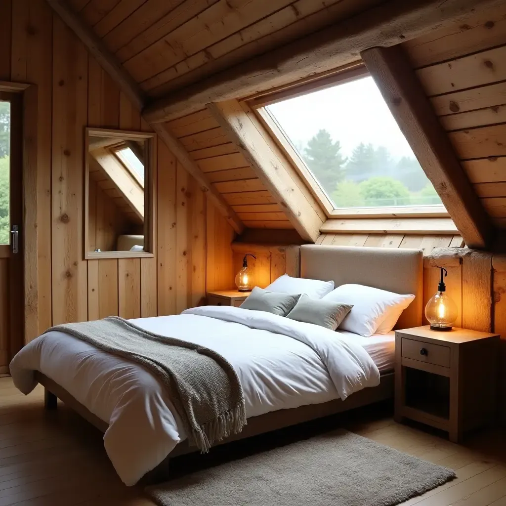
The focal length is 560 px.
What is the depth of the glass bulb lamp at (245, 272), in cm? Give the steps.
Opposite edges: (247, 253), (243, 291)
Physical span ~ 34.6 cm
Span in pixels = sqrt((247 - 243)**2 + (291 - 253)**2) = 38 px
Distance from the camera = focal length * physical span / span in pixels = 560 * 34.6 / 38 = 509.9 cm
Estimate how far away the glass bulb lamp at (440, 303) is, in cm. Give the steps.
Opposite edges: (440, 267), (440, 330)
Physical span ~ 37.2 cm
Span in pixels = 330 - 267 = 63 px
Distance from the camera = focal length * physical span / span in pixels = 560 * 37.2 / 63 = 330.7 cm
